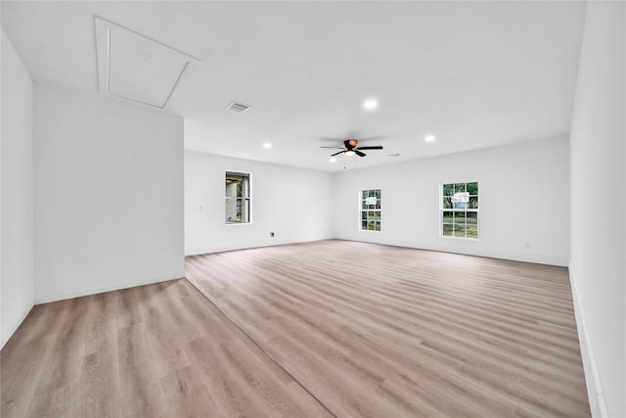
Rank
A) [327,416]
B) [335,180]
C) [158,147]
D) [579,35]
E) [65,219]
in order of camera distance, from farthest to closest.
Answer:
[335,180] → [158,147] → [65,219] → [579,35] → [327,416]

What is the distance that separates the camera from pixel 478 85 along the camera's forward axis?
114 inches

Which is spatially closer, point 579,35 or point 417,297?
point 579,35

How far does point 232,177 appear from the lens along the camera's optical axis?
7500 millimetres

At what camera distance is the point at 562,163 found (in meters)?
4.87

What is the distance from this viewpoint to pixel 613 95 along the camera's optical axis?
104cm

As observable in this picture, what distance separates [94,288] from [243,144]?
3.66 meters

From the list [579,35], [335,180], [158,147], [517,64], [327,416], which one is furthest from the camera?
[335,180]

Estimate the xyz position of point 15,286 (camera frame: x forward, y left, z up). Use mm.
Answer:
(2287, 2838, -736)

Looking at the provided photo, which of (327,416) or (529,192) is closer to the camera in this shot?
(327,416)

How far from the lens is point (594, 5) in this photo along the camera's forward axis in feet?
4.79

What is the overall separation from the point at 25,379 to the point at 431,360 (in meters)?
2.89

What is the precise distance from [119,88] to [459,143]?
6.18 m

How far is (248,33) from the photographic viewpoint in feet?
6.75

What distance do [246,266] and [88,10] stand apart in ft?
13.5

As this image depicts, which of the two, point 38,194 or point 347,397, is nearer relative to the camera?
point 347,397

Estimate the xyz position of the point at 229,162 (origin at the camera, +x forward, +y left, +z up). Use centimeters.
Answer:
(688, 240, 134)

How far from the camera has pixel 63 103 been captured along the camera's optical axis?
10.0ft

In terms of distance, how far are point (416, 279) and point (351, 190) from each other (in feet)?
17.7

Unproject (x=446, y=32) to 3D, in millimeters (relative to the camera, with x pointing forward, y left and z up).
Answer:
(2023, -1126, 1484)

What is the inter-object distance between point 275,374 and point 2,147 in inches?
117

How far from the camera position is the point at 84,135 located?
3.18 m

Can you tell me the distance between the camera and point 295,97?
320 centimetres
